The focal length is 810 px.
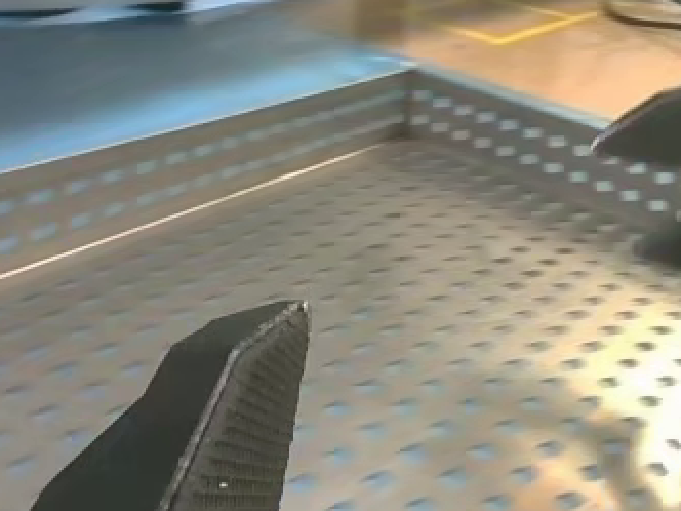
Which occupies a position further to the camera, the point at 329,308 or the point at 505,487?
the point at 329,308

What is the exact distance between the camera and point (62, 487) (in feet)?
0.23

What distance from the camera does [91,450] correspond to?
0.07m

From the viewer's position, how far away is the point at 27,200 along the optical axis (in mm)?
311

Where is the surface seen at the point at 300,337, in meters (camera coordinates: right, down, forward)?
(-0.005, 0.010, 0.102)

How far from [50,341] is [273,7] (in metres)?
0.49

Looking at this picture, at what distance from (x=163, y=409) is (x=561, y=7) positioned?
2.497 ft

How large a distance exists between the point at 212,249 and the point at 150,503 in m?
0.27

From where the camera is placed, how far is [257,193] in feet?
1.24

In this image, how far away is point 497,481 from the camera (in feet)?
0.73

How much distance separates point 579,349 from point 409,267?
0.250ft

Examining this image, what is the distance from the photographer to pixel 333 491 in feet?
0.72

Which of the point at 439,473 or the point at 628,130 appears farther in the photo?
the point at 628,130

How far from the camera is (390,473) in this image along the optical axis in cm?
22.5

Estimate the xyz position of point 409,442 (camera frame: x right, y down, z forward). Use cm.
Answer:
(2.0, 5.4, 23.6)

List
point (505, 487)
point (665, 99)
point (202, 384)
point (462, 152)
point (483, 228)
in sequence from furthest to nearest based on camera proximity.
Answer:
point (462, 152), point (483, 228), point (665, 99), point (505, 487), point (202, 384)

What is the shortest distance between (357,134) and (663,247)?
239mm

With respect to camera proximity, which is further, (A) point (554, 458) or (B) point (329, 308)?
(B) point (329, 308)

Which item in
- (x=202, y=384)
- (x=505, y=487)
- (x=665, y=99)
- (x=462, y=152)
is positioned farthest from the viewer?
(x=462, y=152)

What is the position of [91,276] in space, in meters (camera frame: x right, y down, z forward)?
(-0.088, 0.007, 0.311)

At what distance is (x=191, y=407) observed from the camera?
3.06 inches

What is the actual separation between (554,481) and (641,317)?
103 millimetres

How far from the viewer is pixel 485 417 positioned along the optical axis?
0.24 m
